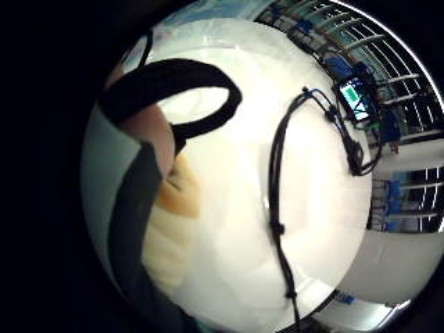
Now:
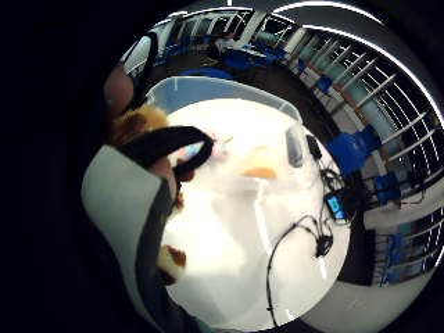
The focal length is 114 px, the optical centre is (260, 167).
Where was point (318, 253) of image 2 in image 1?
[352, 168]
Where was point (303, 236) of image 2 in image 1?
[323, 123]
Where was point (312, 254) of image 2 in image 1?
[345, 171]
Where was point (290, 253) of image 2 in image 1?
[309, 155]
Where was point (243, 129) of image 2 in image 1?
out of view
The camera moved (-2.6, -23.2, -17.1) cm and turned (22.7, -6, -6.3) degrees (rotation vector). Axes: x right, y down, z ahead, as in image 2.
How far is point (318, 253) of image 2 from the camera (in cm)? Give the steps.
In image 1: (352, 168)
Lens distortion: too large to triangulate
Depth ≈ 30.6 cm
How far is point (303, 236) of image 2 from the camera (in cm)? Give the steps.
In image 1: (323, 123)
Lens distortion: too large to triangulate
Depth ≈ 32.9 cm
